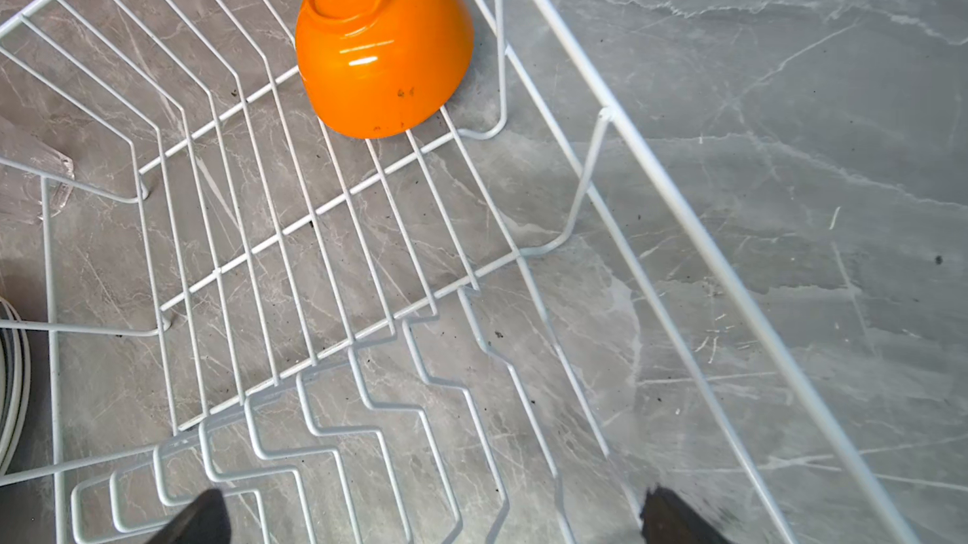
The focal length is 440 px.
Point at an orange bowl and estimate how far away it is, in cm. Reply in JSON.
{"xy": [382, 19], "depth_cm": 23.6}
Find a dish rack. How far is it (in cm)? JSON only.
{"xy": [194, 156], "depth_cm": 35.7}
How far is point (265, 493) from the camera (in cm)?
26.8
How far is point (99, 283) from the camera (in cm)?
35.4
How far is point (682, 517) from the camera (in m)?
0.08
